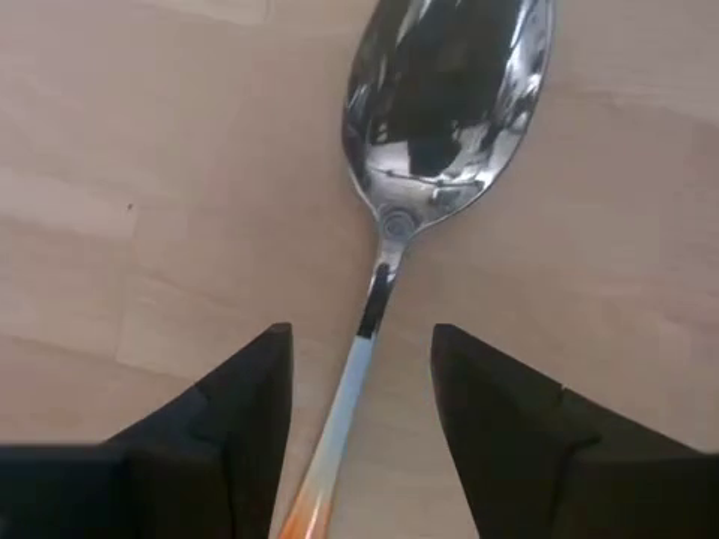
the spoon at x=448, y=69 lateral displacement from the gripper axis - Right by 0.7 inches
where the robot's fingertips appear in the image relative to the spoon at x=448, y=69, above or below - Below
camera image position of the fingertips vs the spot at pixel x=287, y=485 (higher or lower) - Higher
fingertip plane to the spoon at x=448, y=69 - 1.0 inches
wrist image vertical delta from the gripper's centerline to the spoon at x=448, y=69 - Up by 2.4 inches
